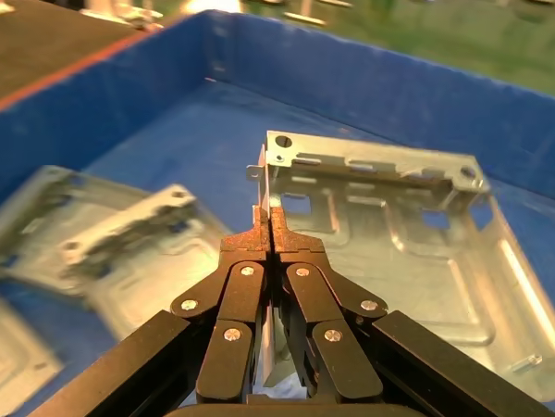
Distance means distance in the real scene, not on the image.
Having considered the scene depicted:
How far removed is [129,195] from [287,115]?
0.697 feet

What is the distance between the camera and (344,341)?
0.088 m

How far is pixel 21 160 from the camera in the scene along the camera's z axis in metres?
0.336

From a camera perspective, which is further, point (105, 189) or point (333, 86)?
point (333, 86)

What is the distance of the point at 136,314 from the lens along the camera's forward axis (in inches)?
11.11

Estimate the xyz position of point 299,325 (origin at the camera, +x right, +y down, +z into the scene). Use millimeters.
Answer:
(5, 29, 102)

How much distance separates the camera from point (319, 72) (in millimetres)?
450

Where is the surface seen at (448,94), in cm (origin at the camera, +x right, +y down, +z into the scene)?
(16.1, -10.8, 39.9)

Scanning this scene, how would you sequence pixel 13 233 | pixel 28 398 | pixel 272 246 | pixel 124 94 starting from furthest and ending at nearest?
pixel 124 94 > pixel 13 233 > pixel 28 398 > pixel 272 246

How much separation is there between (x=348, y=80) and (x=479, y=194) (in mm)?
271

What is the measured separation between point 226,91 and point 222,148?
11.4 centimetres

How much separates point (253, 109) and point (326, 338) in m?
0.420

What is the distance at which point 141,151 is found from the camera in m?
0.416

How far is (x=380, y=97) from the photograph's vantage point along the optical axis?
0.433 metres

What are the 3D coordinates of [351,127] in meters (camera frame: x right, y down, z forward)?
(0.083, -0.091, 0.466)

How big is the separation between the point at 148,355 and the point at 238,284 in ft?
0.108

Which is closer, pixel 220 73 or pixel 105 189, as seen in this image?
pixel 105 189

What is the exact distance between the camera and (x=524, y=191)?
41.1 cm

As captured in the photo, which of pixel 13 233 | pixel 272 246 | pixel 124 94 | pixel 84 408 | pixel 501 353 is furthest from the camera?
pixel 124 94

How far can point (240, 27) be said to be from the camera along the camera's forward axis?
46.6cm

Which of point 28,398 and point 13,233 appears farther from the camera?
point 13,233

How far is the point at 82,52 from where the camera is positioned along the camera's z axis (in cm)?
73.2

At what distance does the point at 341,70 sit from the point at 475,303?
1.035 feet
